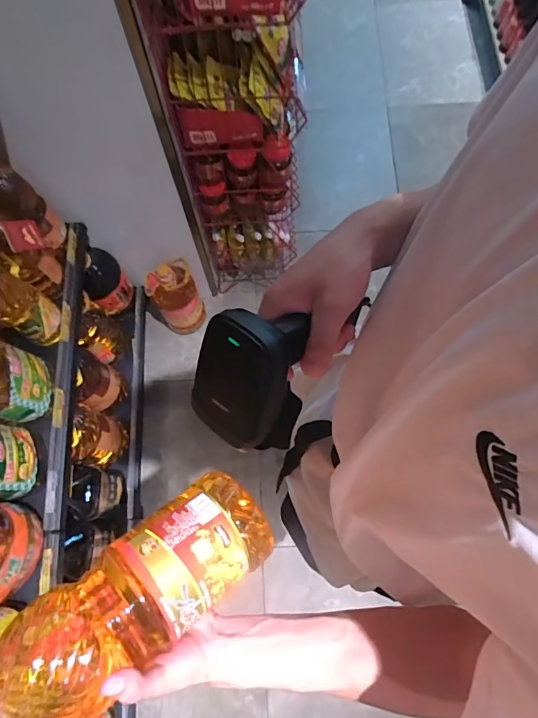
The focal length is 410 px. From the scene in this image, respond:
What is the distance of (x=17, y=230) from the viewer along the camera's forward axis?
85.5cm

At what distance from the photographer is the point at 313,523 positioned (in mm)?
494

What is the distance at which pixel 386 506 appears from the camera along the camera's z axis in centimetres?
29.9

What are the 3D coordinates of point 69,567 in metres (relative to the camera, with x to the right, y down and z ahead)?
(-0.503, 0.528, 0.990)

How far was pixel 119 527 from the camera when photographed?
1.184 m

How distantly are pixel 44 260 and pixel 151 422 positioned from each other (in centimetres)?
63.2

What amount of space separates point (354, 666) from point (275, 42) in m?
1.059

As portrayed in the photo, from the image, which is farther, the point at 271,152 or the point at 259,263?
the point at 259,263

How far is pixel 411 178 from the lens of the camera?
5.629 feet

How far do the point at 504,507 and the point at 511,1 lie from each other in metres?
2.009

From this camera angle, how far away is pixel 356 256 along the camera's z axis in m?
0.319

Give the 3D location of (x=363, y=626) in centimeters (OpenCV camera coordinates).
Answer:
(8.6, 24.6, 35.9)

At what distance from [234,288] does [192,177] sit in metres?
0.554

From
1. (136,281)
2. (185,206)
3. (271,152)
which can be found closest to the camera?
(271,152)

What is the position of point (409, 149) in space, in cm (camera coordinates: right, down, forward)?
(56.7, -84.2, 174.5)

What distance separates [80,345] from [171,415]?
0.411 metres

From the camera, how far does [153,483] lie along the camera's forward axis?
4.446ft

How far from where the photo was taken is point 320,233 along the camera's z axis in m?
1.672

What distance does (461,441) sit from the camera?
21.7 cm

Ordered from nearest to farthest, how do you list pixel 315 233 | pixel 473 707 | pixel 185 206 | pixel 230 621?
1. pixel 473 707
2. pixel 230 621
3. pixel 185 206
4. pixel 315 233

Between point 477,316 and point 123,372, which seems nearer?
point 477,316

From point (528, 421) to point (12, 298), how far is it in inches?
37.78

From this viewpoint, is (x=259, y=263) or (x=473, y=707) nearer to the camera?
(x=473, y=707)
